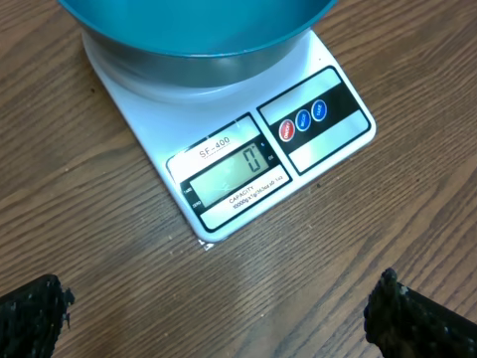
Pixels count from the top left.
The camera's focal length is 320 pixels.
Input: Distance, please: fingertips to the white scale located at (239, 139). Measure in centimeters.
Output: Around 13.7 centimeters to the white scale.
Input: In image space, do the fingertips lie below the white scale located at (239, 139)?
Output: Yes.
